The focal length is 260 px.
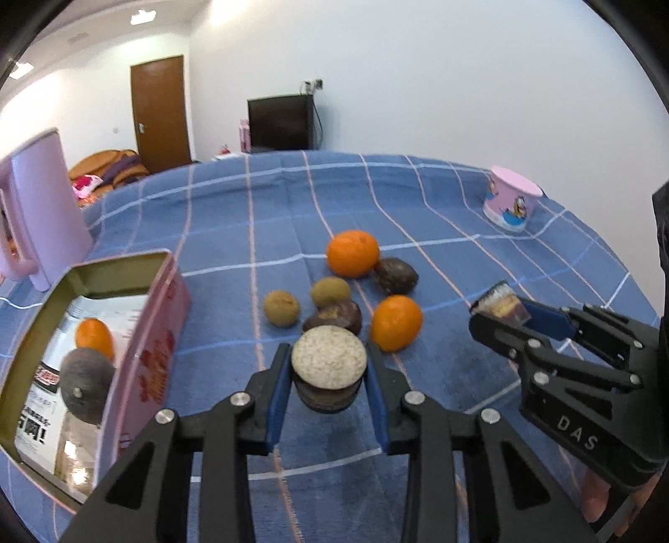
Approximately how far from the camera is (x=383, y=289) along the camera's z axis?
21.1 centimetres

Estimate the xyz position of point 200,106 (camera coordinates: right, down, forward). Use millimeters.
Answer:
(-1780, -2525, 2622)

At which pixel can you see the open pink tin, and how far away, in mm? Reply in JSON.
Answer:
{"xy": [125, 267], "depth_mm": 178}

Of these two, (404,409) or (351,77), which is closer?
(404,409)

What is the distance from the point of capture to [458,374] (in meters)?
0.15

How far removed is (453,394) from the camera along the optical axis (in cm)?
14.1

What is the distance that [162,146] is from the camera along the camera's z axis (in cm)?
294.6

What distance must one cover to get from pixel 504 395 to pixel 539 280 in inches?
7.66

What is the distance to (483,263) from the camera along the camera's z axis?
0.25m

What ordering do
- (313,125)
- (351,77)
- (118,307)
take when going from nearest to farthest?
1. (118,307)
2. (351,77)
3. (313,125)

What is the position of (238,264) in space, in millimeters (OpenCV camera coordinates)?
(-86, -21, 240)

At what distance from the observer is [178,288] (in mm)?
176

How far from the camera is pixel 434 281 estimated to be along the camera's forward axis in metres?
0.23

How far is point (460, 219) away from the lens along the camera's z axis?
1.133 feet

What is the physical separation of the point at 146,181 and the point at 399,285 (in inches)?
15.84

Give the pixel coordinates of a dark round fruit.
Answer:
(85, 384)

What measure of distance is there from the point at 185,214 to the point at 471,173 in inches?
19.48

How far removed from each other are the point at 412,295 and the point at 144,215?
1.242 feet

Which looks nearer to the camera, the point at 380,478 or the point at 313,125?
the point at 380,478
